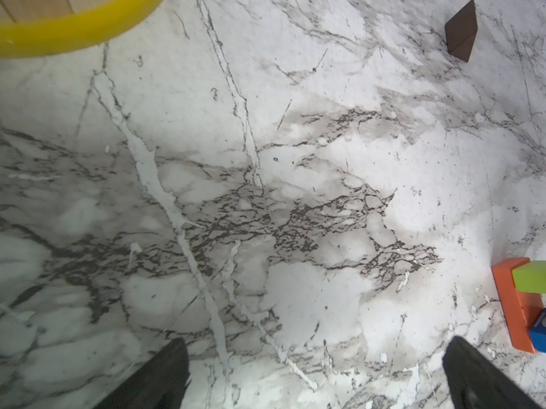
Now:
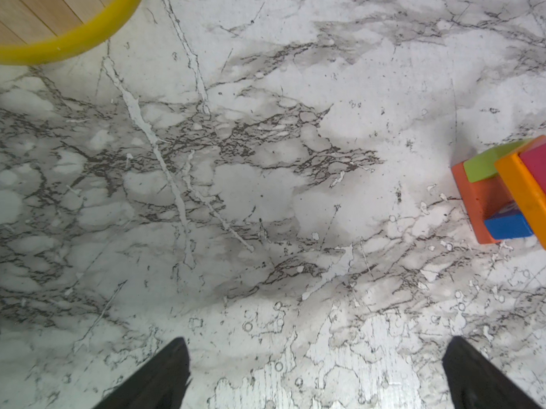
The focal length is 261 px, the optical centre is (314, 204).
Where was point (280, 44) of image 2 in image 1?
[345, 107]
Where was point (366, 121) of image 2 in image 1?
[426, 212]
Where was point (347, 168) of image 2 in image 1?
[411, 268]
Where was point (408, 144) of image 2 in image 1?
[459, 240]
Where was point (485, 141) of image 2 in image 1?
[511, 239]
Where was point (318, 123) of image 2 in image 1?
[383, 210]
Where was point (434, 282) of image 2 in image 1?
hidden
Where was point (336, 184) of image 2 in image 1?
[402, 288]
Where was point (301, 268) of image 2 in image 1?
[369, 404]
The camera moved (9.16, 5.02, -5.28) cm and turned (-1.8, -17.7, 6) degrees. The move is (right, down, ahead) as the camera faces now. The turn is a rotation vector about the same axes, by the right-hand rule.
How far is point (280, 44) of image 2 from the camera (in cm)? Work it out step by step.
In image 1: (345, 107)
Lens distortion: small, but non-square pixels can throw off triangulation
Estimated depth ≈ 21.0 cm
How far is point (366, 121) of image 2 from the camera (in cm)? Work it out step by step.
In image 1: (426, 212)
Lens distortion: small, but non-square pixels can throw off triangulation
Estimated depth ≈ 20.7 cm
